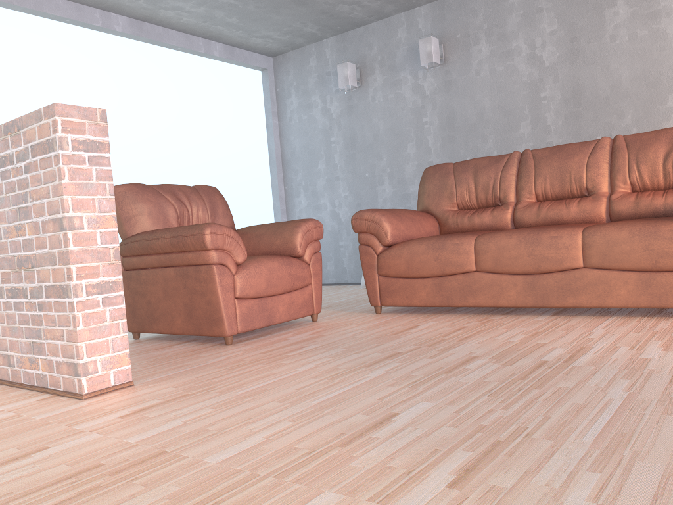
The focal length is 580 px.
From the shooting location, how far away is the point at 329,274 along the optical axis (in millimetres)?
6015

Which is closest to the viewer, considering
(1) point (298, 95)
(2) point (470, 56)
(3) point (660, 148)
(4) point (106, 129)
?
(4) point (106, 129)

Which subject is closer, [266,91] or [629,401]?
[629,401]

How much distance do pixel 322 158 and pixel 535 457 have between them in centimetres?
495

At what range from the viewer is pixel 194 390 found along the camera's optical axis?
2079mm

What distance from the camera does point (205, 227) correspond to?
2.85 m

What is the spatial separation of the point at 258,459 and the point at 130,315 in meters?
2.23

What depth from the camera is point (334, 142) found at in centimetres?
585

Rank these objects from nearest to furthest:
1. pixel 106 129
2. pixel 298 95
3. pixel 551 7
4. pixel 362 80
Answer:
pixel 106 129 < pixel 551 7 < pixel 362 80 < pixel 298 95

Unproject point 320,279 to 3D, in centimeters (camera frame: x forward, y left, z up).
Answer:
(353, 10, -16)

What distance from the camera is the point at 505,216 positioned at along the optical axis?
12.1 ft

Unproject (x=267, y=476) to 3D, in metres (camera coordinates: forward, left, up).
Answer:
(1.26, 0.15, -0.48)

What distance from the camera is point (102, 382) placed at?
2137 mm

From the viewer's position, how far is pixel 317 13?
513 cm

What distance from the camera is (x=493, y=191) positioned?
382cm

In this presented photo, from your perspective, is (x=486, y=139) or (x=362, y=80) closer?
(x=486, y=139)

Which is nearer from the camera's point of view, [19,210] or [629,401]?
[629,401]

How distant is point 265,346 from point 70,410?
3.39ft

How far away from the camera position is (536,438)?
1.34m

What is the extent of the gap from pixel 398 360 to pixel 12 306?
1572 millimetres

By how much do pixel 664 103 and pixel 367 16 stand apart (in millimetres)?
2594

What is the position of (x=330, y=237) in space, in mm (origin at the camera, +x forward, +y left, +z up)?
(5967, 57, 158)

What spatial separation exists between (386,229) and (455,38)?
2372 mm
